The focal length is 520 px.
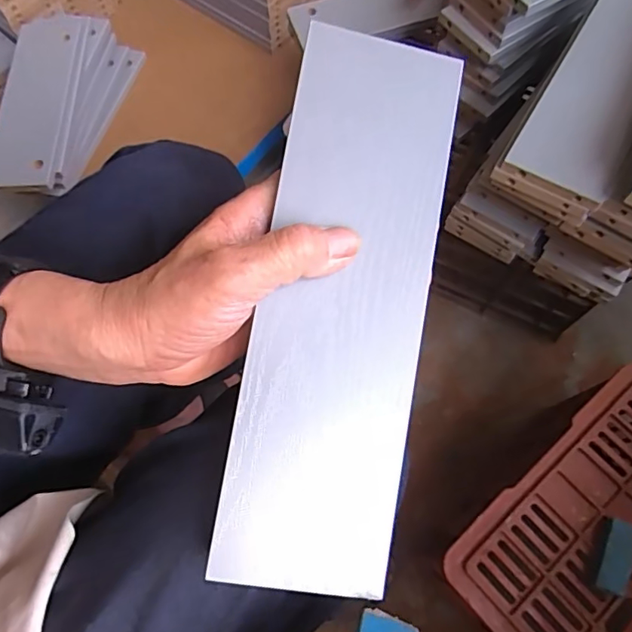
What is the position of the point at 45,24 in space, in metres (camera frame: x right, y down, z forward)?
(-0.366, -0.395, 0.701)

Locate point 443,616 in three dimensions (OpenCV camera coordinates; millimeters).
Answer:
(162, 381, 657)

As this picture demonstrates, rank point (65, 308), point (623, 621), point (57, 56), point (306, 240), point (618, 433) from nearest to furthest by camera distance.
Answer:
point (306, 240) → point (65, 308) → point (623, 621) → point (618, 433) → point (57, 56)

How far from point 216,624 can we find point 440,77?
29.2cm

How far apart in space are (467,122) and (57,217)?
1.555ft

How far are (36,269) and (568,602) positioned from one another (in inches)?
19.59

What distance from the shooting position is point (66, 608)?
0.266 meters

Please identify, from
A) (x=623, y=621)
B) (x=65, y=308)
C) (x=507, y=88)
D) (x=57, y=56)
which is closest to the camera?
(x=65, y=308)

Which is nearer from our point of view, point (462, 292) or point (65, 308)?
point (65, 308)

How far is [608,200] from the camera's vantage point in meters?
0.400

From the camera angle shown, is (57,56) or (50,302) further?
(57,56)

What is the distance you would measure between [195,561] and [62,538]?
0.314 ft

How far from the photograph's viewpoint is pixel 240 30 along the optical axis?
0.815m

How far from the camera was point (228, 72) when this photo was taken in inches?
34.99

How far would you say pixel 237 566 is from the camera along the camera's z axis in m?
0.231

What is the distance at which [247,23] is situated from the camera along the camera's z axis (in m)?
0.797

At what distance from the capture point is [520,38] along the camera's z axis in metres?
0.541

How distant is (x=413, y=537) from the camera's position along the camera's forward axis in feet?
2.273

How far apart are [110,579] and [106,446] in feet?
0.454

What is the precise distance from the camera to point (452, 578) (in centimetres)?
47.1

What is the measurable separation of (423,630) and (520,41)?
27.62 inches

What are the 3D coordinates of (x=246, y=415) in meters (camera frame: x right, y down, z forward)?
(-0.032, 0.046, 0.237)
